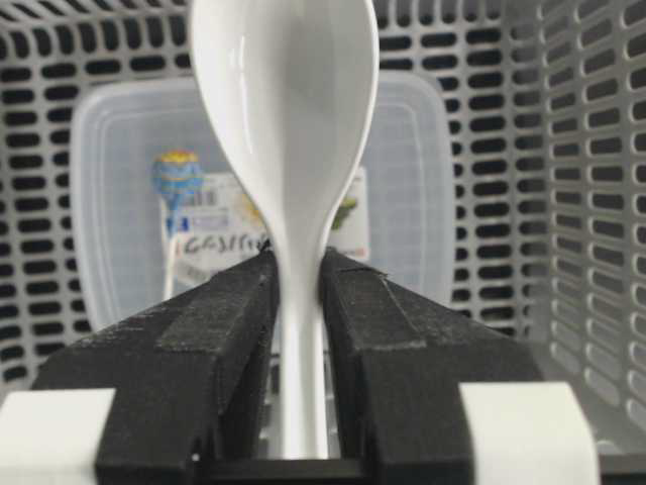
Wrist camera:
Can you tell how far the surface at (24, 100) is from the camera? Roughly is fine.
43 cm
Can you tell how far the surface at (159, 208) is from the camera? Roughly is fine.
35 cm
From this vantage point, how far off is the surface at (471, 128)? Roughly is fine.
43 cm
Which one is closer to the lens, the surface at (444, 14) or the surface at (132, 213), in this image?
the surface at (132, 213)
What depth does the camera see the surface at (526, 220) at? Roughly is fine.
43 cm
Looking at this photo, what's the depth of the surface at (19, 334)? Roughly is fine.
45 cm
